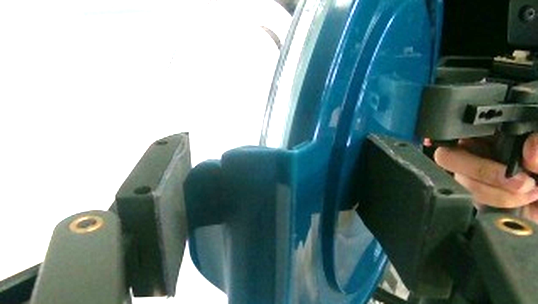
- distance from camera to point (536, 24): 0.22 metres
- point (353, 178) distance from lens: 0.11 metres
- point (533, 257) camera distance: 0.06 metres
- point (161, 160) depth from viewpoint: 0.09 metres
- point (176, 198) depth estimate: 0.09 metres
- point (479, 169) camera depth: 0.23 metres
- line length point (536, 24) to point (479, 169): 0.09 metres
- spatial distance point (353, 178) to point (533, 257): 0.05 metres
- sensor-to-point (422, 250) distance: 0.08 metres
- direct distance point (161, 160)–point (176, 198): 0.01 metres
